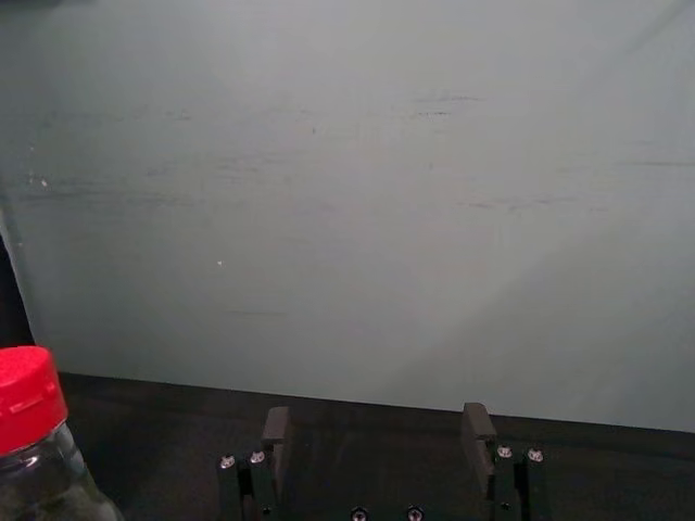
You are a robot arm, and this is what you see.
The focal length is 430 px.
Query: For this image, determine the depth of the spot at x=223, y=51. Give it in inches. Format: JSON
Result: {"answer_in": 24.1}
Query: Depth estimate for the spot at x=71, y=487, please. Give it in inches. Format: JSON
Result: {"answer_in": 5.5}
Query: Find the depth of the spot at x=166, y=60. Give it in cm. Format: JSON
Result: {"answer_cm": 63.1}
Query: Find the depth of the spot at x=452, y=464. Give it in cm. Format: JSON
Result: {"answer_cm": 57.3}
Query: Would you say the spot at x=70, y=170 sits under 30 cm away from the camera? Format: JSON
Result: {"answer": false}
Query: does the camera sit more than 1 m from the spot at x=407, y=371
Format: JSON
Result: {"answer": false}
